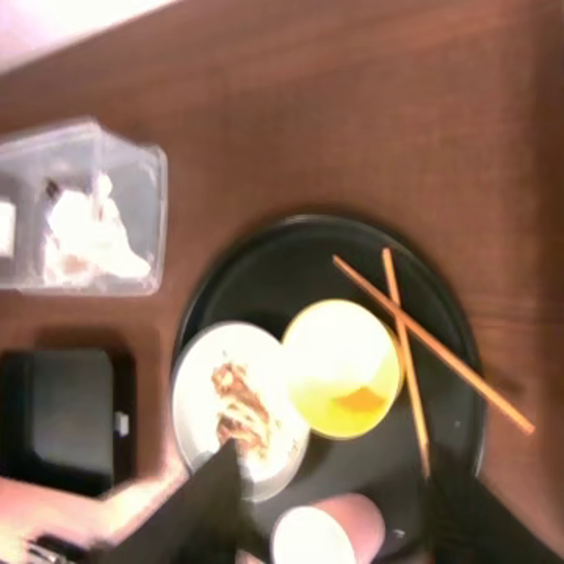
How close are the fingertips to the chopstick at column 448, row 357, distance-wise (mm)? Approximately 365 mm.
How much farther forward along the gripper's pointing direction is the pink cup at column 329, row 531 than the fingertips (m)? Roughly 0.220 m.
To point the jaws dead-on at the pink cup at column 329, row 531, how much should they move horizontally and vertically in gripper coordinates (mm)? Left 2 mm; down 288 mm.
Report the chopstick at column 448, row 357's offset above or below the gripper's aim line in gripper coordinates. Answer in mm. Down 174 mm.
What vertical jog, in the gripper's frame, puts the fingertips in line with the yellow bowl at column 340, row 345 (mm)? Down 189 mm.
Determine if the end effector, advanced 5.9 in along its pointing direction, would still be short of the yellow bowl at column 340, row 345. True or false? True
